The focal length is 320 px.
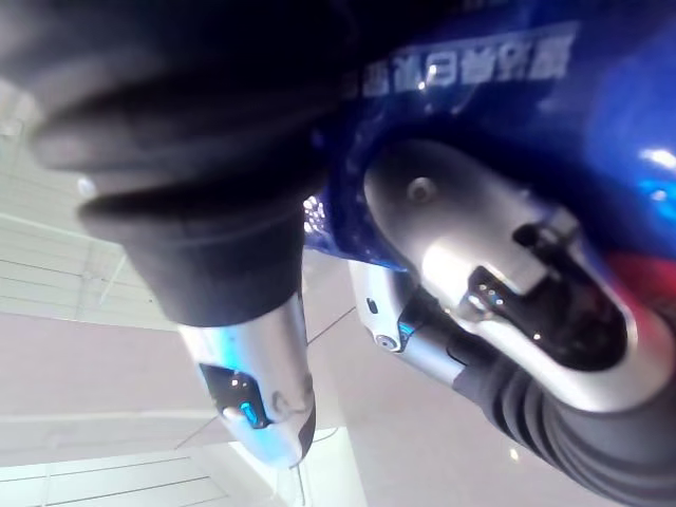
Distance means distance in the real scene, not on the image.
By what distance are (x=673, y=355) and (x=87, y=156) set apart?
9.8 cm

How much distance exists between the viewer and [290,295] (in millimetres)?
71

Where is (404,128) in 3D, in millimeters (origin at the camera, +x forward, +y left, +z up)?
(71, -16, 31)

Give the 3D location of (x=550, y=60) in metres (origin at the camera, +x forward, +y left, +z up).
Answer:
(0.056, -0.039, 0.037)

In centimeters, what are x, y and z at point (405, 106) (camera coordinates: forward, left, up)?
(6.9, -1.6, 3.5)

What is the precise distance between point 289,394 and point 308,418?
0.047 feet

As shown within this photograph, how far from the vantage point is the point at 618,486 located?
0.214ft

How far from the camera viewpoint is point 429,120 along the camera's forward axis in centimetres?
6.8

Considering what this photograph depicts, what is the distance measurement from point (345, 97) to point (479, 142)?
0.030 metres

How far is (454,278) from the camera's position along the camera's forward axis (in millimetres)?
60

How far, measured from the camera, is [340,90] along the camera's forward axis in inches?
2.45

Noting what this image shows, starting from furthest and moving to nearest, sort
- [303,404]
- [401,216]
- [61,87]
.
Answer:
[303,404], [401,216], [61,87]

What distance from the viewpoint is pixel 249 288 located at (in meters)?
0.064

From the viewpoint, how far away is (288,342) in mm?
76

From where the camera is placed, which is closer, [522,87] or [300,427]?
[522,87]

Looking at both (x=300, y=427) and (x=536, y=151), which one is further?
(x=300, y=427)

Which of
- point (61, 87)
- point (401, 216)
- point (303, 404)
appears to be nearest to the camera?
point (61, 87)

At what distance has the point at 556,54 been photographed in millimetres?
56

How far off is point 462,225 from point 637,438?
51 mm

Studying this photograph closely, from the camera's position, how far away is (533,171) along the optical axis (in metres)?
0.060

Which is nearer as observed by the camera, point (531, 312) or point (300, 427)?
point (531, 312)

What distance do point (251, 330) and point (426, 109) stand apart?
60mm

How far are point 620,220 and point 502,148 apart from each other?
2.5cm
